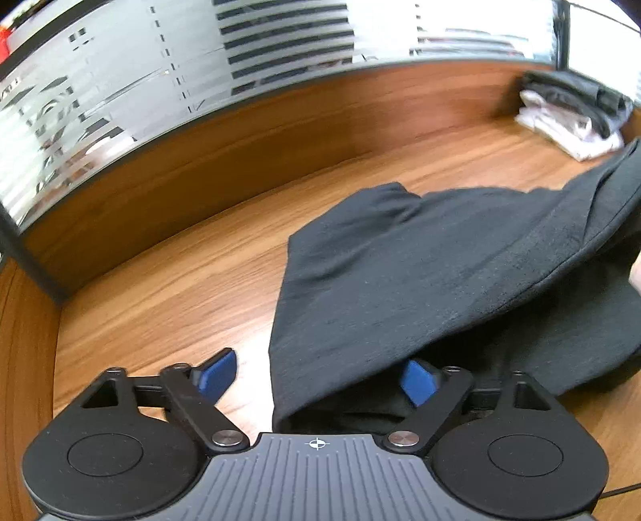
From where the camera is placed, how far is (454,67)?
36.5 cm

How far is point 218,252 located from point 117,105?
0.23 metres

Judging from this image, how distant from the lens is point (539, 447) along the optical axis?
0.04 meters

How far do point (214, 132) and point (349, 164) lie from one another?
18.3 cm

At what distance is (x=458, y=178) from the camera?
33.2 cm

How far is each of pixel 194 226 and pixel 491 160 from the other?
1.371ft

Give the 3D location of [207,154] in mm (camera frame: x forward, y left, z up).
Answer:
(330, 136, 146)

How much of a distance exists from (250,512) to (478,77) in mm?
598

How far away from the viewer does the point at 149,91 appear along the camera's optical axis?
0.27m

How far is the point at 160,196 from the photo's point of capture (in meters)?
0.34

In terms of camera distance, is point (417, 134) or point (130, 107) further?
point (417, 134)

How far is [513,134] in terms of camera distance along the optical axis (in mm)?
405

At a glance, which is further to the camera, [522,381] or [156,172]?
[156,172]

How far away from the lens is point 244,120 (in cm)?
32.4

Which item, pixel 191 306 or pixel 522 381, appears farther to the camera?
pixel 191 306

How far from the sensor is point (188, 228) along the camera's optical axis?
0.36m

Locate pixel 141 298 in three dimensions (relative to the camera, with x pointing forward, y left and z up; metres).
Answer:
(0.288, 0.194, -0.027)

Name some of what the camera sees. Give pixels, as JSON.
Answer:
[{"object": "dark garment", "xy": [421, 273]}]
